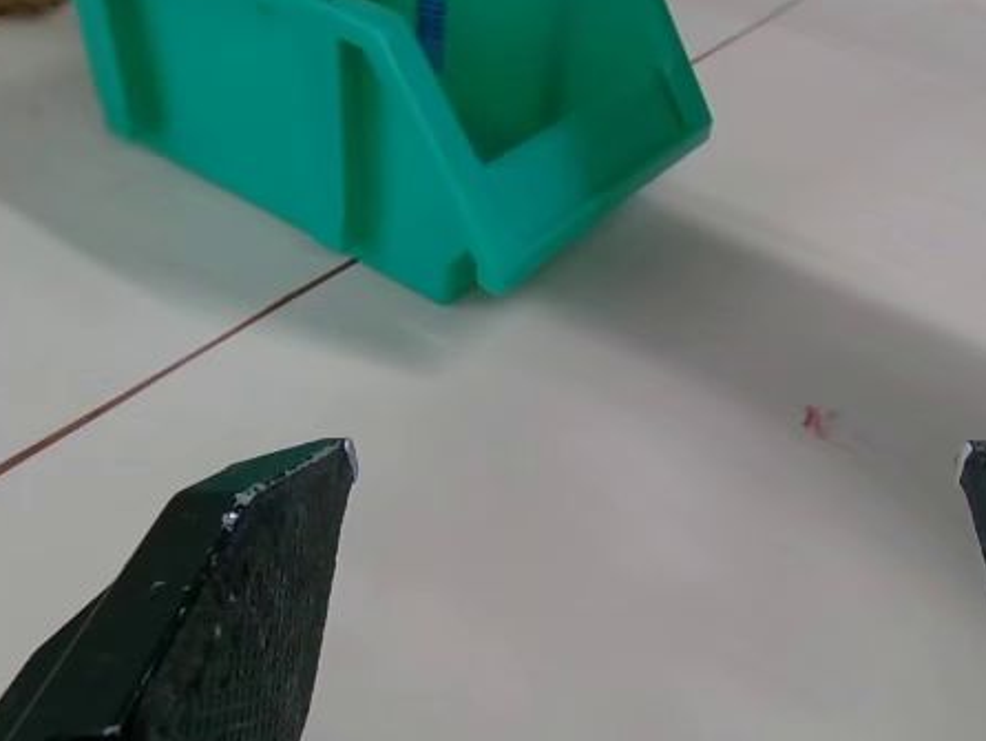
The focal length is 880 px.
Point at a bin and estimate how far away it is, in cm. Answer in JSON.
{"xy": [308, 96], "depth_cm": 21.3}
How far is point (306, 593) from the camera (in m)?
0.09
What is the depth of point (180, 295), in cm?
22.8
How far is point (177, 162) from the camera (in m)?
0.27
